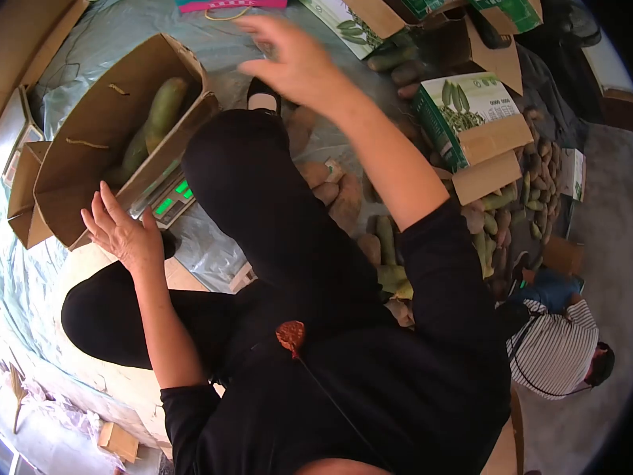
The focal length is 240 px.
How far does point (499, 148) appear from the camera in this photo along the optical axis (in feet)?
1.642

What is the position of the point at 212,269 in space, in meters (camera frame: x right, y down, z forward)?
(-0.309, 0.097, 0.674)

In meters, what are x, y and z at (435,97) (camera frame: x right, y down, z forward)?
(0.334, -0.375, 0.522)

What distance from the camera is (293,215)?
0.297 metres

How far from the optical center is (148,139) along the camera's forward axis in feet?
1.077

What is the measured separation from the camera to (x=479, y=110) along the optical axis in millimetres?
506

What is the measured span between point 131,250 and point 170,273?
0.458 metres

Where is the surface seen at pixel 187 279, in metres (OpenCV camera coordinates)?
(-0.392, 0.129, 0.658)

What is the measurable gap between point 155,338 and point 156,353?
25 mm

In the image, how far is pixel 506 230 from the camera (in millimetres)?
792

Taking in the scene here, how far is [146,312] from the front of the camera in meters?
0.264

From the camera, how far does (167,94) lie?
272 mm

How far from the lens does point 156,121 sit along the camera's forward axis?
11.95 inches

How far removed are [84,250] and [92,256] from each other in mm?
58

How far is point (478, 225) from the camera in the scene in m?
0.639

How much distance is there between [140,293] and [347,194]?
536 millimetres
